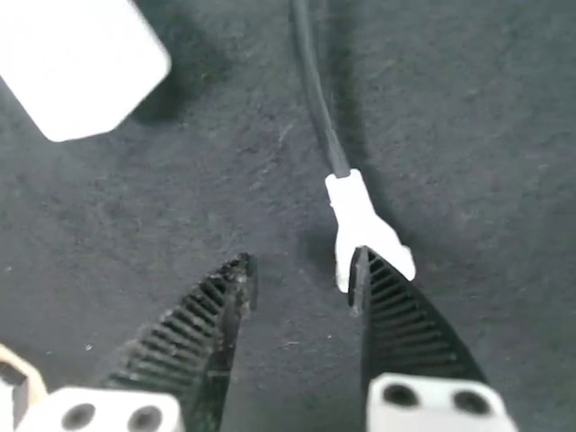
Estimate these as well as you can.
d_depth(pixel column 533, row 351, the black cloth near column 468, row 108) = 1.5 inches.
sensor-to-pixel column 55, row 242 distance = 5.9 inches.
pixel column 67, row 196 range from camera = 5.5 inches.
pixel column 315, row 349 distance from viewpoint = 6.3 inches.
line length the black cloth near column 468, row 108 to pixel column 556, row 392 = 4.8 inches.
